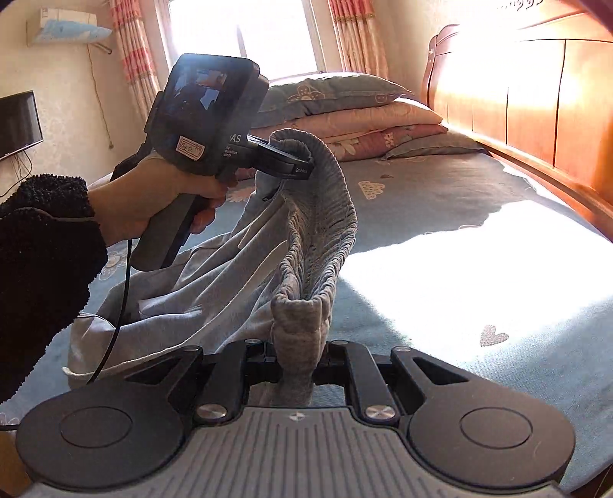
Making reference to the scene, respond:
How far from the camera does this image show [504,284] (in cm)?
34.3

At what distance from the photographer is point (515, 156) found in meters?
0.669

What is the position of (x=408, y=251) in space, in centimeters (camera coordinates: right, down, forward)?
(19.5, -2.1, 46.8)

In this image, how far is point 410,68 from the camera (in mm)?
1782

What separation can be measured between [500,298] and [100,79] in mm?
3240

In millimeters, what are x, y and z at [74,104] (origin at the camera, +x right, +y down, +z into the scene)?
(-1929, -1391, 1628)

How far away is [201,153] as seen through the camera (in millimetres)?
173

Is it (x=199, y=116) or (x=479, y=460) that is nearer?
(x=479, y=460)

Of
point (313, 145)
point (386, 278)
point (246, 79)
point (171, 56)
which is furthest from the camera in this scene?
point (171, 56)

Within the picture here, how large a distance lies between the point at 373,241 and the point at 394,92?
0.768m

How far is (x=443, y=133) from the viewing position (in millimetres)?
931

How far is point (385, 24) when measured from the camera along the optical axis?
1.733 m

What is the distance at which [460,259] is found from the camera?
41.7 cm

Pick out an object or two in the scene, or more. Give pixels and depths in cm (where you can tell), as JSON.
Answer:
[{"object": "bed", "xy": [441, 199], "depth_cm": 60.9}, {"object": "grey trousers", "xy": [199, 283]}]

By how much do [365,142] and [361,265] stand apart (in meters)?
0.710

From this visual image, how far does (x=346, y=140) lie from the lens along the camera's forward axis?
993mm

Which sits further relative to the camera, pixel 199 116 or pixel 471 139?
pixel 471 139

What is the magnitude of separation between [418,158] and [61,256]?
105.3cm
